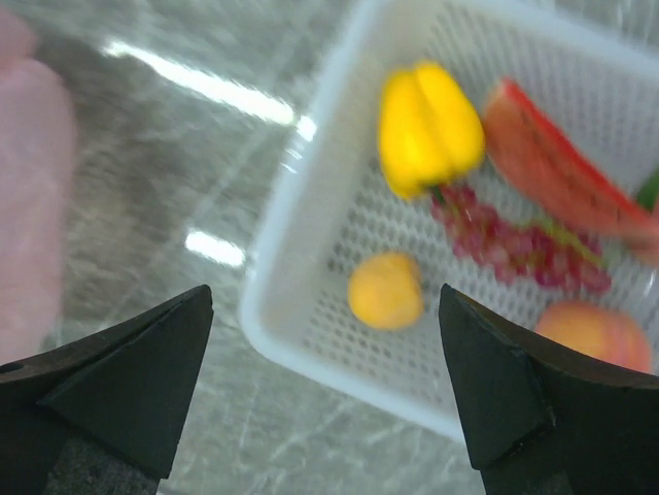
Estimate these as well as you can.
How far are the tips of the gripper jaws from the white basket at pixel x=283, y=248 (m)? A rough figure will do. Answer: About 0.12 m.
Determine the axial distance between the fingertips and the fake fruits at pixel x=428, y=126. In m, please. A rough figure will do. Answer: 0.16 m forward.
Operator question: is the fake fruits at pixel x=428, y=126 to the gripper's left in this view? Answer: No.
